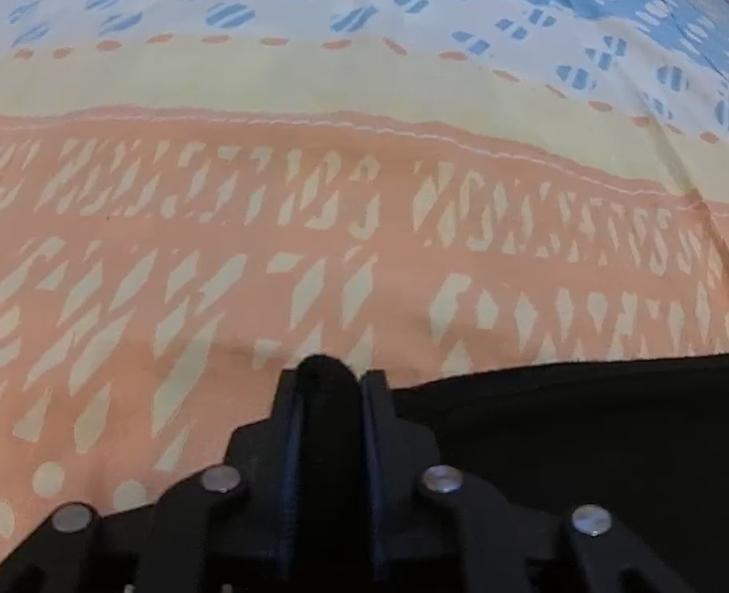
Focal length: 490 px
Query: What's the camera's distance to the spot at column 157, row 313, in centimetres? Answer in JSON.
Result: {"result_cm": 13.7}
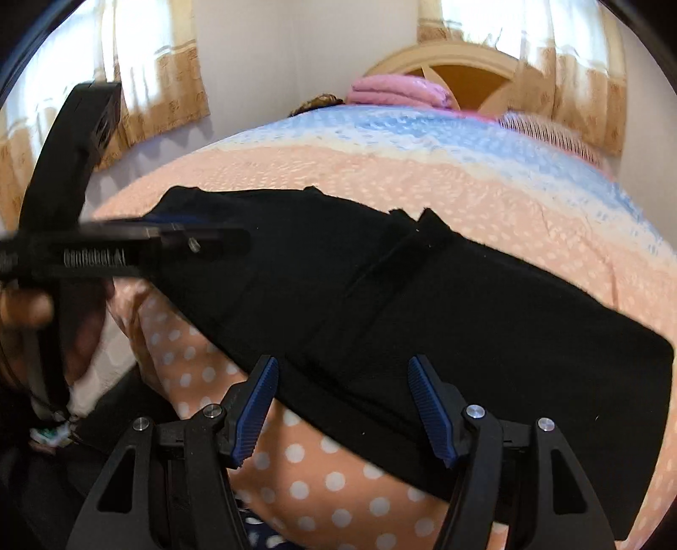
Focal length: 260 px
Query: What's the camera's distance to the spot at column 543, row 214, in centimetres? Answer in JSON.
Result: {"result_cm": 24.2}
